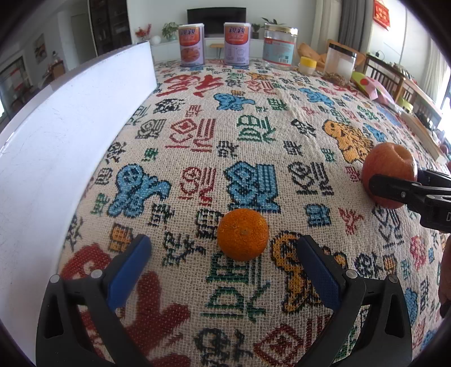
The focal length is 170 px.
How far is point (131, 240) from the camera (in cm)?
11.0
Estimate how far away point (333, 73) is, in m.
0.328
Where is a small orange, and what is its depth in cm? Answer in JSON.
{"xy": [242, 235], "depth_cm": 9.1}
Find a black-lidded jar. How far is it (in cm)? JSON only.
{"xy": [340, 65], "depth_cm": 30.2}
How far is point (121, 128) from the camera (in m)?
0.195
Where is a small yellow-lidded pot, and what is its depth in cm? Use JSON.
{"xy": [307, 65], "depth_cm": 33.2}
